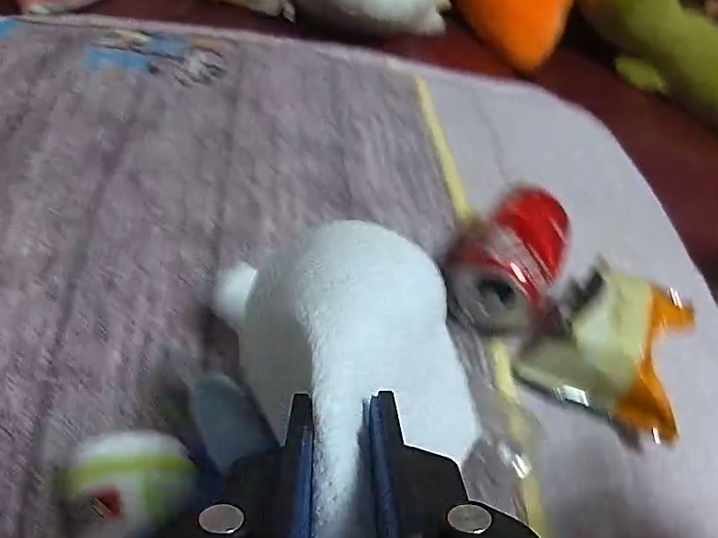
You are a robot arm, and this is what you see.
1. narrower than 0.11 meters, the red cola can?
Yes
